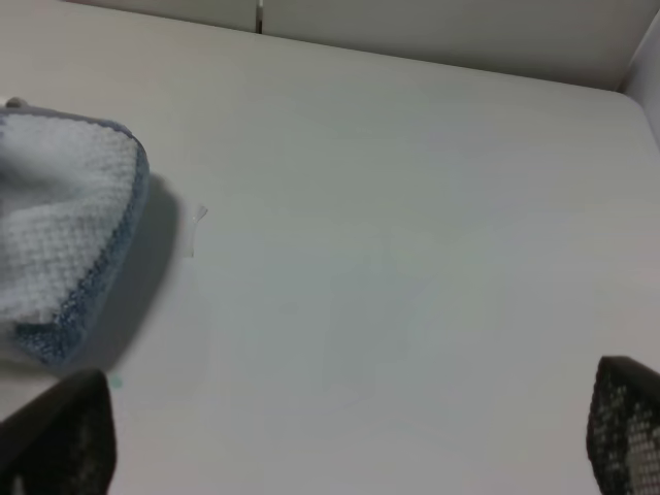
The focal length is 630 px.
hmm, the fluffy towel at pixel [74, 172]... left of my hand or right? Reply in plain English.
Measured against the claw, the fluffy towel lies left.
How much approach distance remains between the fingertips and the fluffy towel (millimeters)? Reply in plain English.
The approach-axis offset between the TCP and the fluffy towel is 301 millimetres.
